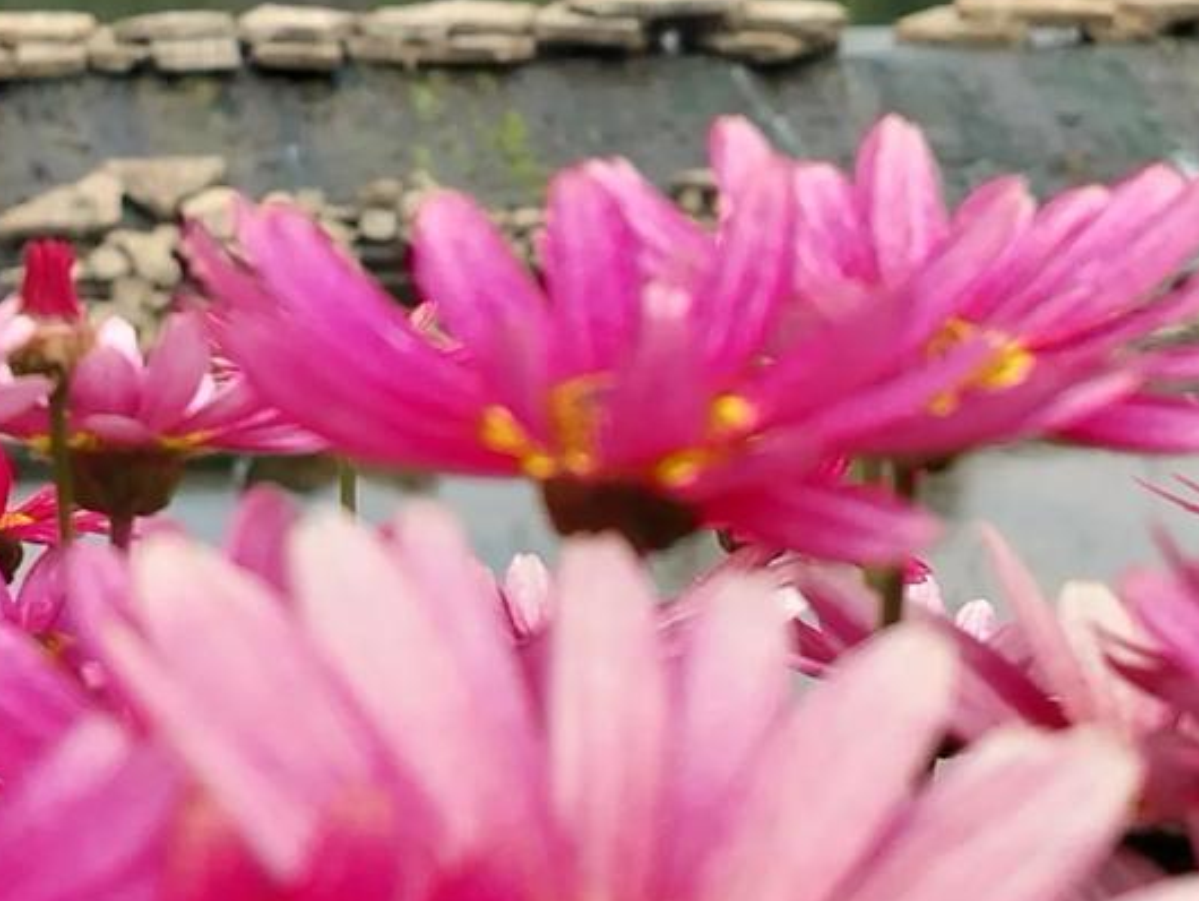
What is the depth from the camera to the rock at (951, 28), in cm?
749.6
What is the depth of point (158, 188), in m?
6.590
